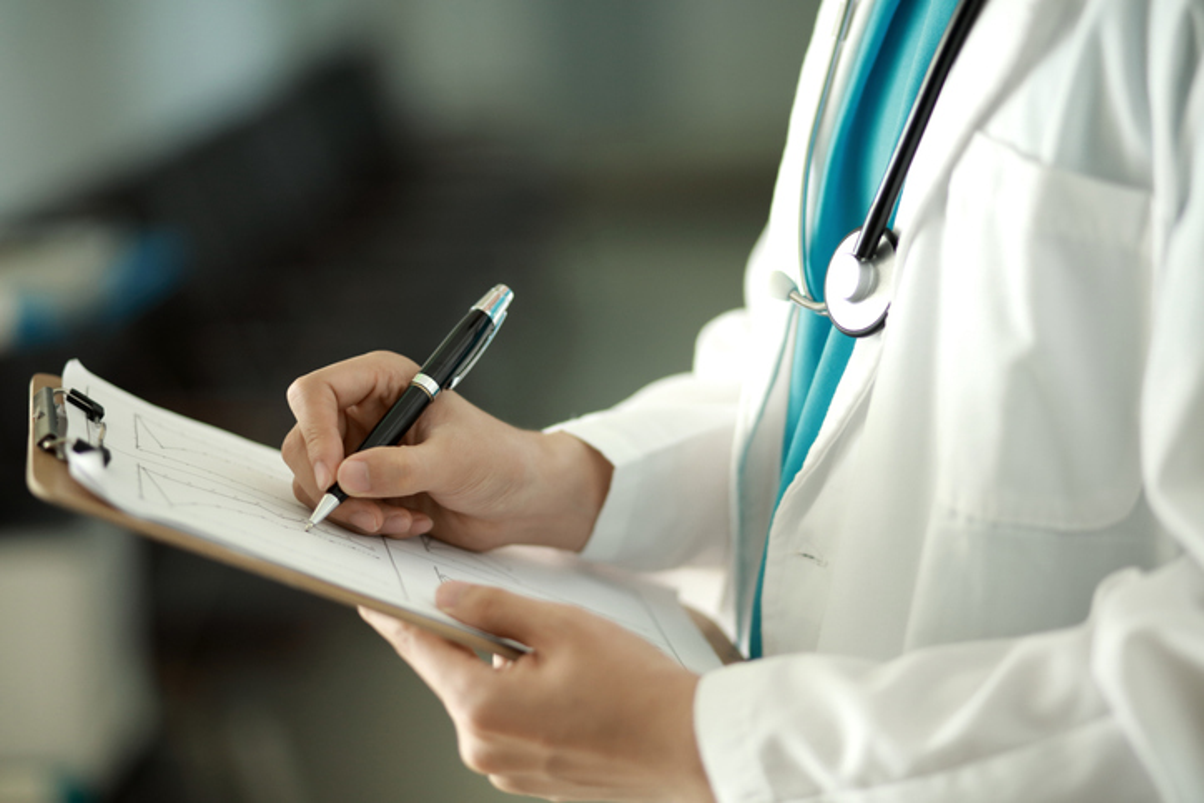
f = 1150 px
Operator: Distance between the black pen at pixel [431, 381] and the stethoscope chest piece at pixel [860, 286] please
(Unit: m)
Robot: 0.175 meters
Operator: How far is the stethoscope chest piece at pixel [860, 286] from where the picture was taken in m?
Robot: 0.428 meters
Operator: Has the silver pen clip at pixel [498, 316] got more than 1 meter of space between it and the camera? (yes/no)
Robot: No
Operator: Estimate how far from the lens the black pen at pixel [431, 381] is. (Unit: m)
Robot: 0.471 meters
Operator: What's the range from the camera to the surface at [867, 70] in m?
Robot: 0.478 meters
